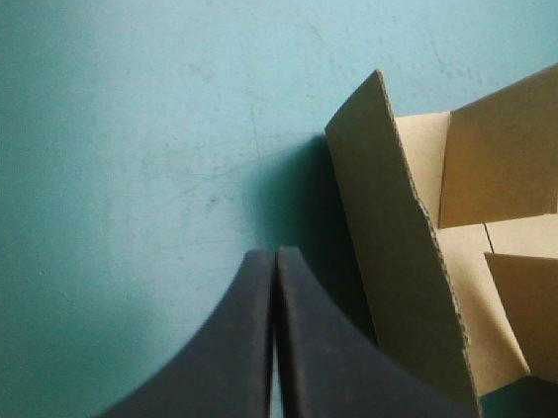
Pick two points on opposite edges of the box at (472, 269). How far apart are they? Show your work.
Real size ≈ 18.1 cm
Edges: (458, 109), (483, 395)
Apparent size = √((483 - 458)² + (395 - 109)²) = 287 px
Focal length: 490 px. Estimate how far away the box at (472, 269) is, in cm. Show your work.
Distance = focal length · real size / apparent size = 490 · 18.1 / 287 = 30.9 cm
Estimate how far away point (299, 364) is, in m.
0.071
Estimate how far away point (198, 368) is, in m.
0.070
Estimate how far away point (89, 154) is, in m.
0.266
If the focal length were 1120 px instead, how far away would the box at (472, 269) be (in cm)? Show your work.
Distance = focal length · real size / apparent size = 1120 · 18.1 / 287 = 70.6 cm
